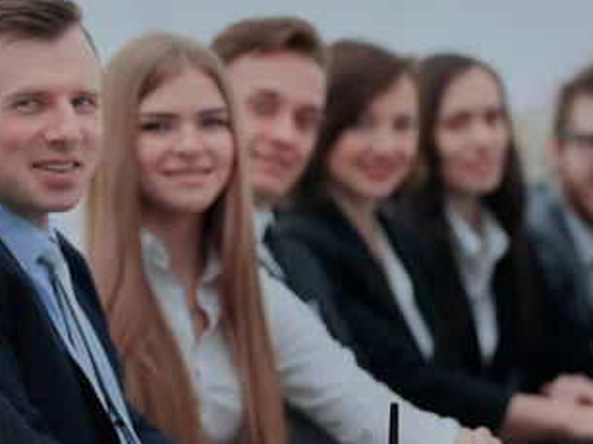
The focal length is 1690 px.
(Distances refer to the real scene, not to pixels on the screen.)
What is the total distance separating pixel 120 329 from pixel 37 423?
652 mm

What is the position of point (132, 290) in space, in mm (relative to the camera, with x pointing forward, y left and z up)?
(3102, 302, -126)

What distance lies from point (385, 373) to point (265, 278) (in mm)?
697

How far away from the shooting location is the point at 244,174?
330cm

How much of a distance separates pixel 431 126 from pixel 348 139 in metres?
0.93

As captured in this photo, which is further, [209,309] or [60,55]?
[209,309]

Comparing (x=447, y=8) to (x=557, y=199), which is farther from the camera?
(x=447, y=8)

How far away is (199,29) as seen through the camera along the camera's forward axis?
6.08 meters

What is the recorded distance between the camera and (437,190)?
5.24 m

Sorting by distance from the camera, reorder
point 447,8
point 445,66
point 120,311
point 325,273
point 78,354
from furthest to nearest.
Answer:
point 447,8 → point 445,66 → point 325,273 → point 120,311 → point 78,354

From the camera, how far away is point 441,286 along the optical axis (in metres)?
4.85

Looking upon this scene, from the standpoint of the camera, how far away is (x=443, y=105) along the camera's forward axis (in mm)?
5339

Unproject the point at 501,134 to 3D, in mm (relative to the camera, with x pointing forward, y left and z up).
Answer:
(5328, -637, 273)

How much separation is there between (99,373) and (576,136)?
12.6 feet

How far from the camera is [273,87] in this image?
410 cm

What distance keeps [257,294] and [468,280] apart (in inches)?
76.1

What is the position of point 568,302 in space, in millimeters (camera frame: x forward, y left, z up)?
(5625, -896, -265)

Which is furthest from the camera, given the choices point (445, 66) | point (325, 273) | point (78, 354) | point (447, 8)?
point (447, 8)

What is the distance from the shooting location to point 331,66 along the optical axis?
4.52 metres

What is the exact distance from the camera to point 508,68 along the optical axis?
24.3 feet

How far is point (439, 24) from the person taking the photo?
7506 millimetres

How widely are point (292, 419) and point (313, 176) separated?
970 millimetres

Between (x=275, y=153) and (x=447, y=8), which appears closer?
(x=275, y=153)
